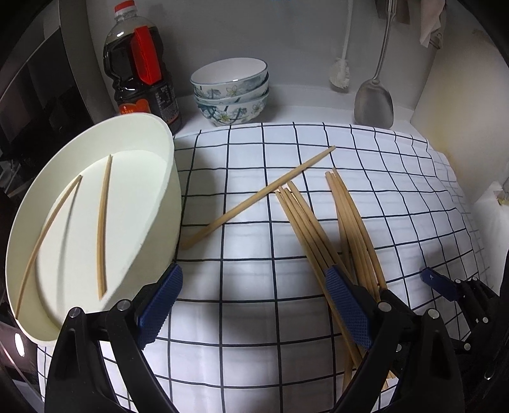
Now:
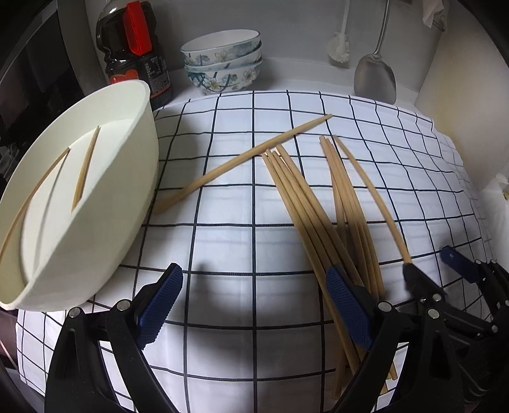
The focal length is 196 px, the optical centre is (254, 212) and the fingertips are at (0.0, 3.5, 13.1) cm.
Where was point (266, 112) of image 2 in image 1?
[275, 147]
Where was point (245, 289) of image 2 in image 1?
[269, 313]
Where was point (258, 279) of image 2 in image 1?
[279, 304]
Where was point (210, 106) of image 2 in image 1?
[222, 140]
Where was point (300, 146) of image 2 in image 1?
[308, 181]
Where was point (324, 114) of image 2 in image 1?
[328, 146]
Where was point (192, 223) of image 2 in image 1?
[219, 258]
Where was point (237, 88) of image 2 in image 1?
[246, 120]
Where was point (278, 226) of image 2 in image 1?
[294, 259]
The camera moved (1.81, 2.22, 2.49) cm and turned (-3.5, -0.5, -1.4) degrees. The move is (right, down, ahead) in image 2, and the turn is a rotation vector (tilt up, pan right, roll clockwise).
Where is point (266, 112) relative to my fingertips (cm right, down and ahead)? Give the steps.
In image 1: (275, 147)
Lens distortion: too large to triangulate
Depth ≈ 22.0 cm
Right of the camera ≈ 1.5 cm
Down from the camera ≈ -12.4 cm
From the fingertips = (right, down, depth) - fingertips = (1.5, -12.4, 22.0) - (0.0, 3.5, 13.1) = (1.5, -15.9, 8.9) cm
Is that point where the fingertips would close? no
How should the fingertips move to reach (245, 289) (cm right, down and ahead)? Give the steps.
In image 1: (269, 313)
Lens distortion: large, but it mostly cancels out here
Corrected for the turn = (269, 313) rotated by (3.5, 0.5, 1.4) degrees = (268, 299)
Shift in x = 268 - 245 = 23 px
Pixels from centre = 268 - 254 = 14 px
Depth = (focal length · move right - pixels from centre · move ahead) / shift = (196 · 1.81 - 14 · 2.49) / 23 = (354.76 - 34.86) / 23 = 319.9 / 23 = 13.9 cm
Right of the camera ≈ -0.7 cm
Down from the camera ≈ 5.8 cm
From the fingertips = (right, down, depth) - fingertips = (-0.7, 5.8, 13.9) - (0.0, 3.5, 13.1) = (-0.7, 2.3, 0.8) cm
Is that point where the fingertips would close? no
